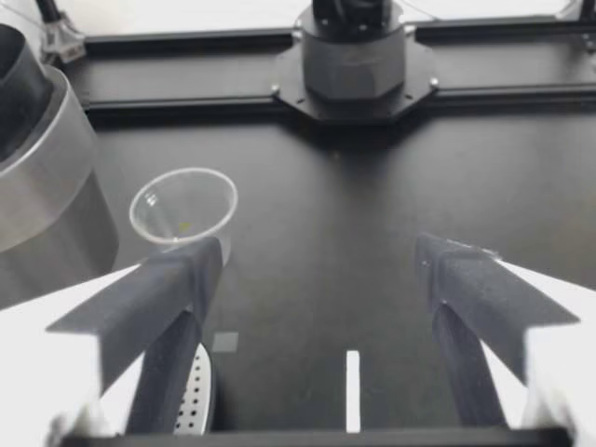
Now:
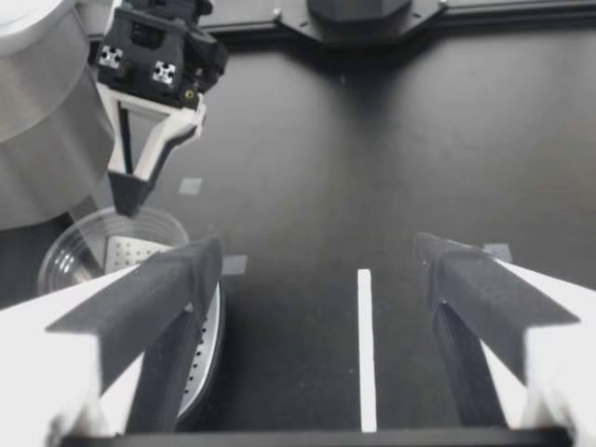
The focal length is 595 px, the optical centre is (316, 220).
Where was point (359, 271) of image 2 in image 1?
[348, 352]
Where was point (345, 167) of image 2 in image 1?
[336, 244]
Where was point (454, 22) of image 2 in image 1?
[444, 104]
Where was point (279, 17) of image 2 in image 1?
[277, 93]
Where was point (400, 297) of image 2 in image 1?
[388, 380]
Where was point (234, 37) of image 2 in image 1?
[232, 110]
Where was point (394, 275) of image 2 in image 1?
[382, 357]
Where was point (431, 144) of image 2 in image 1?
[421, 224]
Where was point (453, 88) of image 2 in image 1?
[442, 169]
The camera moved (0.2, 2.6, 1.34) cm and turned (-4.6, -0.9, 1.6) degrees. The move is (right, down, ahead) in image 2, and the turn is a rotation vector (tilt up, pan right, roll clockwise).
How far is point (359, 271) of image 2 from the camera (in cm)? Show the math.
Match in image 1: (348, 352)
Lens distortion: small
With the camera's turn undone = (348, 352) rotated by (4.6, 0.9, -1.6) degrees = (360, 302)
Disparity in y = 302 - 271 = 31 px
Pixels from centre = 302 - 220 = 82 px
Depth = (focal length × move down - pixels from centre × move ahead) / disparity = (595 × 2.6 - 82 × 1.34) / 31 = (1547 - 109.88) / 31 = 1437.12 / 31 = 46.4 cm
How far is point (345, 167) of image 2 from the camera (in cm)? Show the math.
Match in image 1: (336, 244)
Lens distortion: small
With the camera's turn undone = (336, 244) rotated by (4.6, 0.9, -1.6) degrees = (345, 196)
Disparity in y = 196 - 167 = 29 px
Pixels from centre = 196 - 220 = -24 px
Depth = (focal length × move down - pixels from centre × move ahead) / disparity = (595 × 2.6 - (-24) × 1.34) / 29 = (1547 - (-32.16)) / 29 = 1579.16 / 29 = 54.5 cm
